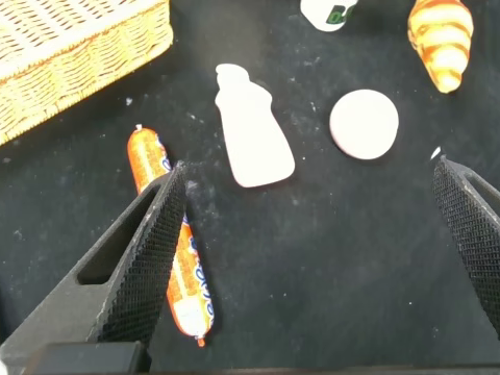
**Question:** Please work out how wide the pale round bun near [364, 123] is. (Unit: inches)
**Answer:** Best guess: 2.6 inches.

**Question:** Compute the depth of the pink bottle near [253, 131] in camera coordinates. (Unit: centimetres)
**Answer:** Looks like 29.2 centimetres.

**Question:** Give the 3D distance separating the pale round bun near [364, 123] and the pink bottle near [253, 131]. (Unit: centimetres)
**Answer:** roughly 10.9 centimetres

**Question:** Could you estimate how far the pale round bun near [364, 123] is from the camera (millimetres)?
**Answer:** Maybe 323 millimetres.

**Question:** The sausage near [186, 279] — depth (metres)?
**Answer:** Its depth is about 0.239 metres.

